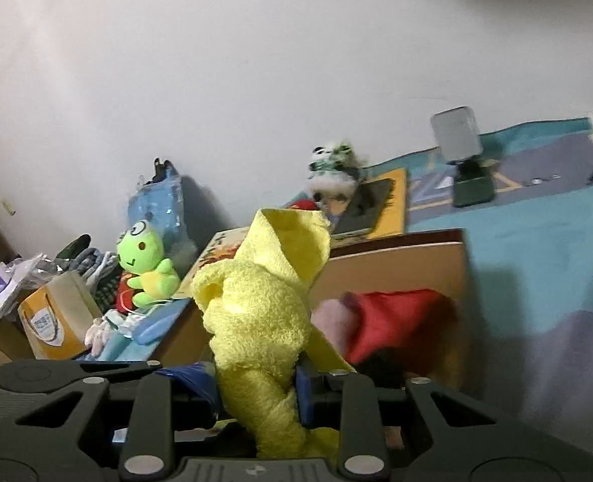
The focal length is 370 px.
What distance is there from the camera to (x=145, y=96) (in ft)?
2.629

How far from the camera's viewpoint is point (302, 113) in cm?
71.7

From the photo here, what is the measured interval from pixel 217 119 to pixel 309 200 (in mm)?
272

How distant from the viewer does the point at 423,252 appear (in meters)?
0.339

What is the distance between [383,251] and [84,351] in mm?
768

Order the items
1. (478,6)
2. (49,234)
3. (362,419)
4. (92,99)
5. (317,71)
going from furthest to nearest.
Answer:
(49,234) > (92,99) > (317,71) > (478,6) > (362,419)

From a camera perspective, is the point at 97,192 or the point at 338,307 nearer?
the point at 338,307

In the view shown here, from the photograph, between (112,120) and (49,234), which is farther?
(49,234)

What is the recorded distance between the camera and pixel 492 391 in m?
0.276

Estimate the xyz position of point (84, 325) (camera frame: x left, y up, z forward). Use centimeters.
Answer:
(49.9, -19.7, 77.0)

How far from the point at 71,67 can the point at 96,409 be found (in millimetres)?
1056

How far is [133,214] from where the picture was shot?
3.112 feet

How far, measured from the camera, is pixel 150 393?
7.7 cm

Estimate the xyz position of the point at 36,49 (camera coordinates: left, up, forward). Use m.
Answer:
(0.729, 0.578, 0.790)

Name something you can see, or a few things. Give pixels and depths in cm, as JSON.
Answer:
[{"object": "paper bag", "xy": [51, 318], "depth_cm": 74.5}, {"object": "yellow towel", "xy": [257, 318], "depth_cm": 12.5}, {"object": "green frog plush", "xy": [144, 264], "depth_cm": 75.2}, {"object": "open cardboard box", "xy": [409, 252], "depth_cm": 34.7}]

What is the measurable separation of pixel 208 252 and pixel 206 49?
444 mm

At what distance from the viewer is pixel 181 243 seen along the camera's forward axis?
2.717ft

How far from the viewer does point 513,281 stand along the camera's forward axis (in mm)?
364
